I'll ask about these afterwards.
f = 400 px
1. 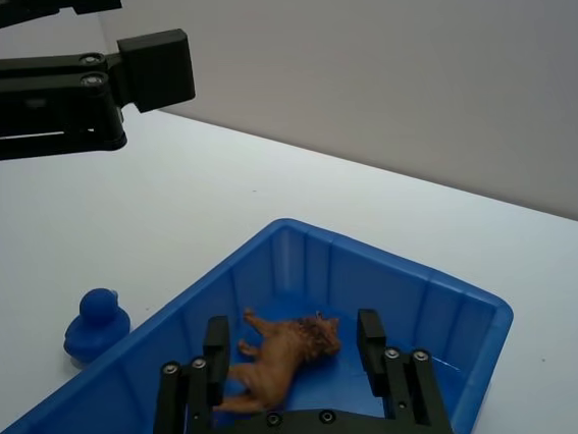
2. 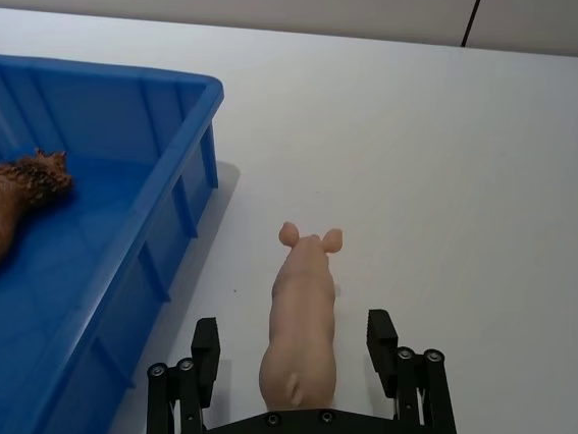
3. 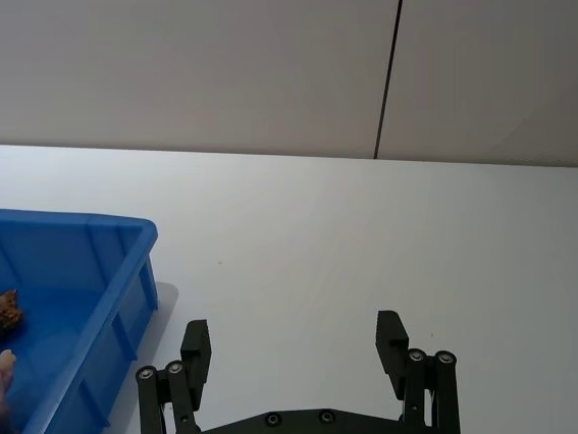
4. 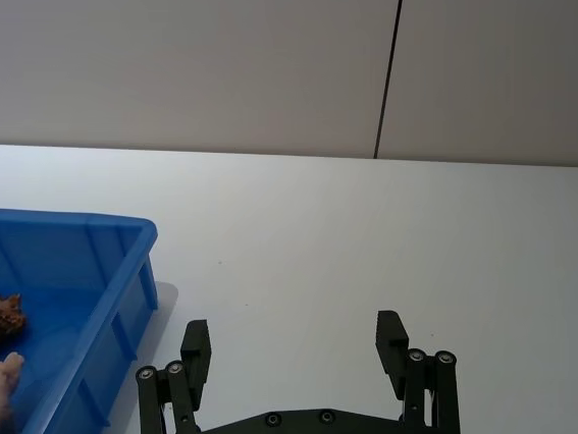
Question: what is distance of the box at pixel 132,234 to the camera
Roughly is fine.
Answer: The camera is 29 centimeters from the box at pixel 132,234.

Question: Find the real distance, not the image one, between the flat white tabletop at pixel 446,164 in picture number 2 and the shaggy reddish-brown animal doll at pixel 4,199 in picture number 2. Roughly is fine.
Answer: Roughly 30 centimeters in a straight line.

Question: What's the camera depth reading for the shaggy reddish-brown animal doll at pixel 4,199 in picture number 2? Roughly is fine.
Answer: I'd estimate 23 centimeters.

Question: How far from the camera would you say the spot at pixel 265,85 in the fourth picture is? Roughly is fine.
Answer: Close to 49 centimeters.

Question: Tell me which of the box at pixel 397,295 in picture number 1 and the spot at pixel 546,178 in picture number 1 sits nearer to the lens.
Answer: The box at pixel 397,295 in picture number 1 sits closer.

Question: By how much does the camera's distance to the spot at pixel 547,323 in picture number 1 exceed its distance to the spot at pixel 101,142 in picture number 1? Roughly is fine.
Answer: The spot at pixel 547,323 in picture number 1 is 22 centimeters farther back.

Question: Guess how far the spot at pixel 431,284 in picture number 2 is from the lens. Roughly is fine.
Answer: Depth: 23 centimeters.

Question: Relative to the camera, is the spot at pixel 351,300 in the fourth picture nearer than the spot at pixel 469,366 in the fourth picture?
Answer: no

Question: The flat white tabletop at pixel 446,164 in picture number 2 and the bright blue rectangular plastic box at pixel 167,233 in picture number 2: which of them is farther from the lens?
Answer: I think the flat white tabletop.

